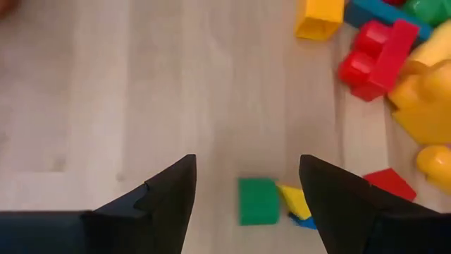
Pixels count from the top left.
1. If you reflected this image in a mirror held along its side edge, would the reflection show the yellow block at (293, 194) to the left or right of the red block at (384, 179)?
Right
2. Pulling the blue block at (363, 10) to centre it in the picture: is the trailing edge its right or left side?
Right
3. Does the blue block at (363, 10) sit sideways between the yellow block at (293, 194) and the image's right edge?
Yes
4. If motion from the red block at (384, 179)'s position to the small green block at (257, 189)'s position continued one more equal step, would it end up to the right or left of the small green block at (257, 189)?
Left
